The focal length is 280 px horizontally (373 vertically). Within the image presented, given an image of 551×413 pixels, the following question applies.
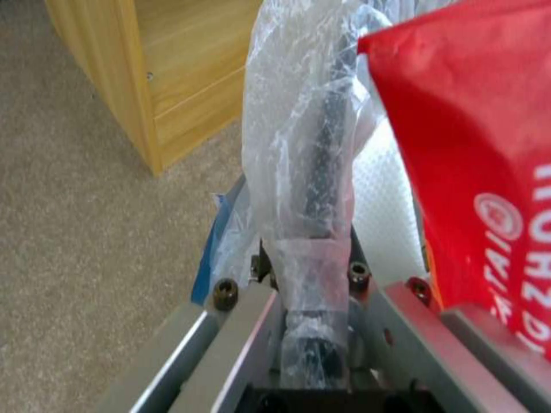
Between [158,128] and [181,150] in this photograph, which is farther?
[181,150]

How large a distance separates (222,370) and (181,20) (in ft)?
1.81

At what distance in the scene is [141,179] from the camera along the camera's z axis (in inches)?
18.45

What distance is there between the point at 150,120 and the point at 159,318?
0.21 m

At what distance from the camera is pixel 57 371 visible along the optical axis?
33.4cm

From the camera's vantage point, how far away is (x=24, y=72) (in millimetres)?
522

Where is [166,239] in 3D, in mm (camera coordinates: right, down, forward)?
(-166, 39, 430)

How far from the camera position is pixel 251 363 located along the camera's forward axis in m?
0.07

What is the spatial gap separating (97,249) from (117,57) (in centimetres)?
20.4

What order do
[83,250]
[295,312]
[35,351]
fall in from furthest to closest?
[83,250] > [35,351] > [295,312]

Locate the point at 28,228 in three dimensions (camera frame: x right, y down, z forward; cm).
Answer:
(-35.5, 2.4, 40.1)

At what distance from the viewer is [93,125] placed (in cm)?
50.0

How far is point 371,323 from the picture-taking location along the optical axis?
9.3 cm

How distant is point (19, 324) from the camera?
1.141 feet

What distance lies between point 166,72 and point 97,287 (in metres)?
0.26

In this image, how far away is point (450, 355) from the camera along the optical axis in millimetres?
67

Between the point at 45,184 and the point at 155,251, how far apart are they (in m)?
0.20

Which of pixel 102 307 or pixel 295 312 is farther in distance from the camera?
pixel 102 307

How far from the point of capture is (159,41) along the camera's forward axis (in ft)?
1.57

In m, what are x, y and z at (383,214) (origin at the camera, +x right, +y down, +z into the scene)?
(0.061, 0.004, 0.161)

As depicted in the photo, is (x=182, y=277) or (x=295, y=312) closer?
(x=295, y=312)

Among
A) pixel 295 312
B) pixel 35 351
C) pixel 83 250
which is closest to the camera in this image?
pixel 295 312

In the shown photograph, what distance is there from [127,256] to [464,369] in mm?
432
